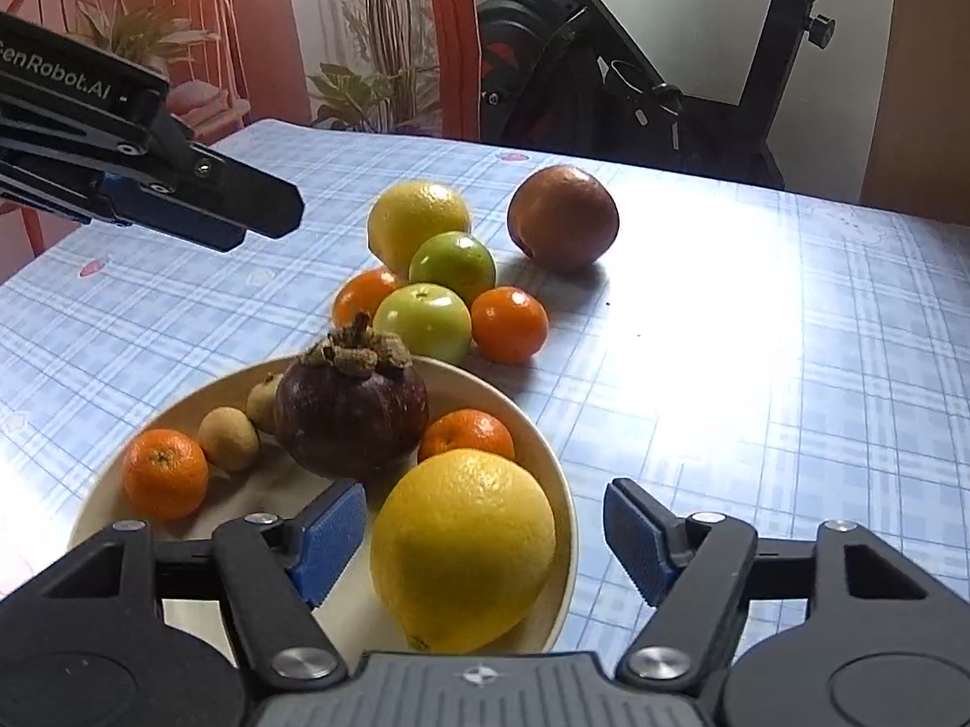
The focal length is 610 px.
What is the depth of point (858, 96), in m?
0.97
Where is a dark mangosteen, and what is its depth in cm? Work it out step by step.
Location: (355, 413)
Endpoints: (292, 457), (412, 359)
Apparent size = sqrt((412 - 292)^2 + (457 - 359)^2) = 155 px
Physical size ≈ 5.9 cm
Depth = focal length * physical size / apparent size = 610 * 5.9 / 155 = 23.2 cm
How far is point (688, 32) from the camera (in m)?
1.24
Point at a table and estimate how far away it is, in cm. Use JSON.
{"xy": [810, 374], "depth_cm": 29.4}
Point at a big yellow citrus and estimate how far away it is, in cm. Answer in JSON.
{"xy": [460, 558], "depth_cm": 15.5}
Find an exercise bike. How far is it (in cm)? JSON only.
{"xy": [602, 38], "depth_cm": 110.1}
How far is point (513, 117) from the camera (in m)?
1.33
